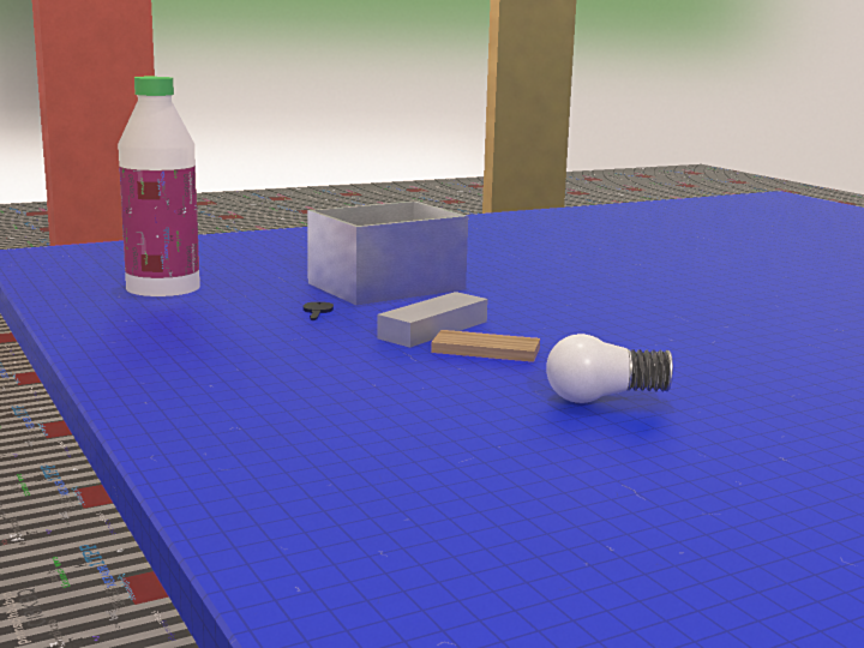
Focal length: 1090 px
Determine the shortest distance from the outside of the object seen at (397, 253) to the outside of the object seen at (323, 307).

~1.9 centimeters.

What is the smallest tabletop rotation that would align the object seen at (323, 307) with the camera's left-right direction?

~88 deg.

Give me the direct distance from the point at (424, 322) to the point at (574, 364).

~15.8 centimeters.

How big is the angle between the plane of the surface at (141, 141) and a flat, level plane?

~64 deg.

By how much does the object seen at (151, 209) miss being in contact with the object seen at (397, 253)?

~9.0 centimeters.

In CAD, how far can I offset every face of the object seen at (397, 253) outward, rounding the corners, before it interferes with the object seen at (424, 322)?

~6.0 centimeters.

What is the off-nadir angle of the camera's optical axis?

~74 deg.

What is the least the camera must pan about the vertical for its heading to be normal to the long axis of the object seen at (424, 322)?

~51 deg.

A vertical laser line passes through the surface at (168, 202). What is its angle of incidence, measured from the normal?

~90 deg.

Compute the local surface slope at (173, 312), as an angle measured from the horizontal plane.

~0 deg.

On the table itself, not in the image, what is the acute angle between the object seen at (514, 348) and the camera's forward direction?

~78 deg.

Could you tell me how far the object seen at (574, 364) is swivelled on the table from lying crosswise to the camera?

~1 deg.

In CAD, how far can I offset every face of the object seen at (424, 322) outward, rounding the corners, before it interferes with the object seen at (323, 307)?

~6.4 centimeters.

